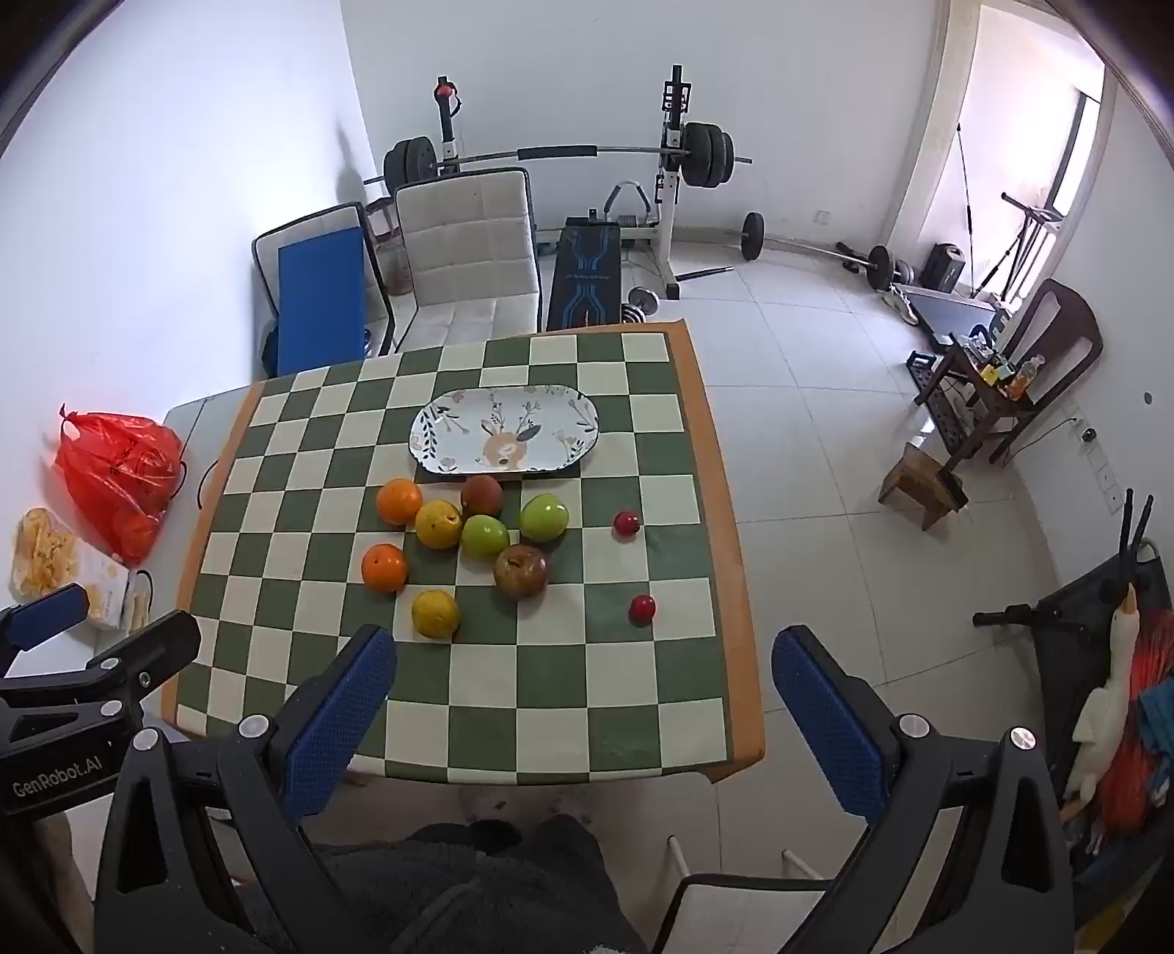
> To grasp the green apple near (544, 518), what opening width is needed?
~5.9 cm
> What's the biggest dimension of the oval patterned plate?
~27.4 cm
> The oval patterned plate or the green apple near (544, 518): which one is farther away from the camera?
the oval patterned plate
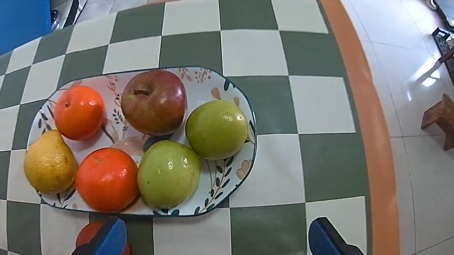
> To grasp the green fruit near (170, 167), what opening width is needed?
~5.2 cm
